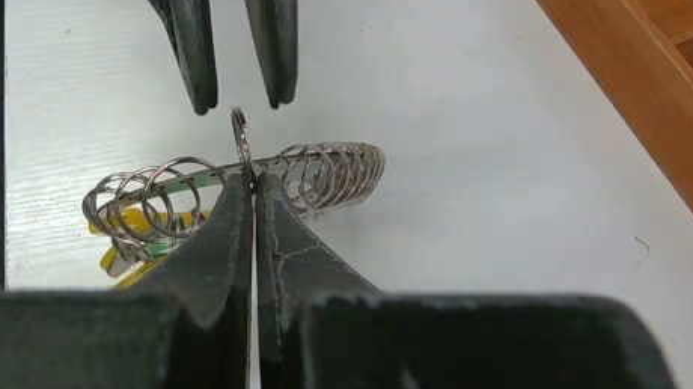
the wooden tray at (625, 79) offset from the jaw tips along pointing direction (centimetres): 13
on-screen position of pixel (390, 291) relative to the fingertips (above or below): below
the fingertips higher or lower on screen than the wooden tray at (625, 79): lower
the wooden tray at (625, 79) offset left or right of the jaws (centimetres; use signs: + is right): +19
